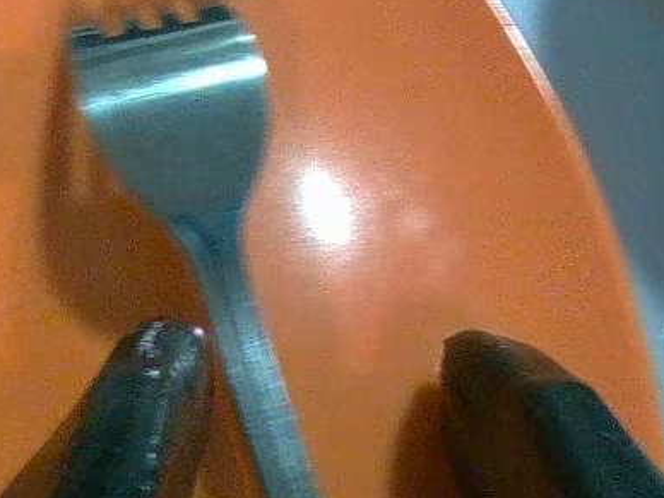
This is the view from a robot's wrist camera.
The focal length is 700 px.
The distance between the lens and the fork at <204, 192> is 10.4 cm.
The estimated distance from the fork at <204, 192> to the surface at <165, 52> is 2.3 cm.
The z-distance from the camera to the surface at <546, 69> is 13.8 cm.
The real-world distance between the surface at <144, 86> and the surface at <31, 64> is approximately 2.8 cm.
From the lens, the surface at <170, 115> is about 10.4 cm away.
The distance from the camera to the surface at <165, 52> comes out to 10.8 cm.
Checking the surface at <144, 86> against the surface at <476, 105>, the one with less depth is the surface at <144, 86>.
